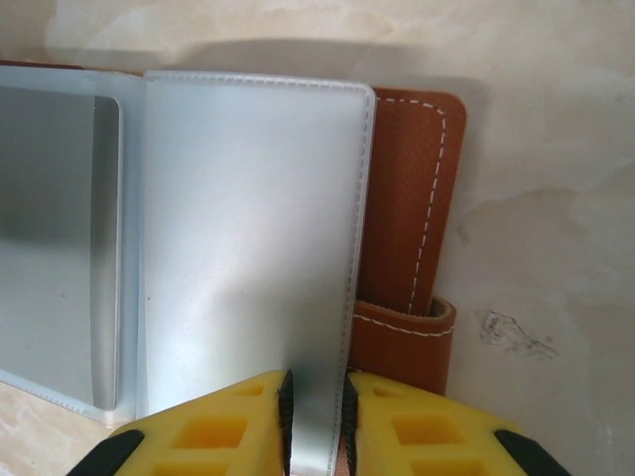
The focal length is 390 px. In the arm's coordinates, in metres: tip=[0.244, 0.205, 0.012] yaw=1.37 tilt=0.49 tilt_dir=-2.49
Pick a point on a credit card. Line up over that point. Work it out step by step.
Credit card: at (50, 249)
Spot straight below the gripper: (320, 389)
Error right in the picture ≈ -0.075 m
Error up in the picture ≈ 0.033 m
Picture right, in the arm's axes = (cos(yaw), sin(yaw)) = (cos(1.37), sin(1.37)) = (0.199, 0.980)
Picture up, in the arm's axes = (-sin(yaw), cos(yaw)) = (-0.980, 0.199)
Move = error right × picture right + error up × picture up = -0.075 × (0.199, 0.980) + 0.033 × (-0.980, 0.199) = (-0.047, -0.067) m
New position = tip + move = (0.244, 0.205) + (-0.047, -0.067) = (0.197, 0.138) m
Distance to move = √((-0.047)² + (-0.067)²) = 0.082 m
Lined up before moving (within 0.02 m)? 0.082 ≥ 0.02, so no
